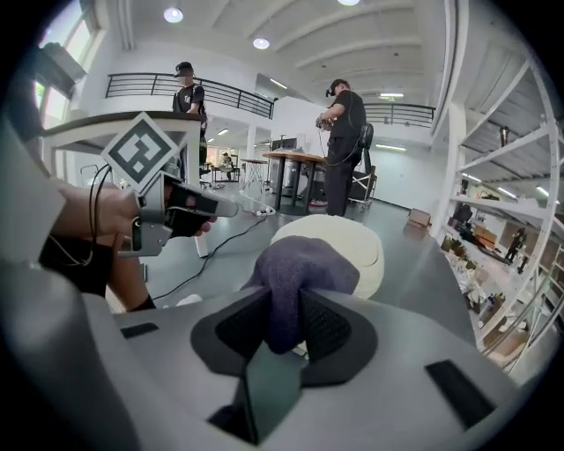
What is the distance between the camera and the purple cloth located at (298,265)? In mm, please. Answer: 101 mm
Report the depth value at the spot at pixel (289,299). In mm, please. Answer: 95 mm
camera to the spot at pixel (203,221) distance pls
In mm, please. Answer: 203 mm
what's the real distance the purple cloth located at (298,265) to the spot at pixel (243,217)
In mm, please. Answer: 1433 mm
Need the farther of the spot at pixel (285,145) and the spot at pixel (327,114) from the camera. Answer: the spot at pixel (285,145)
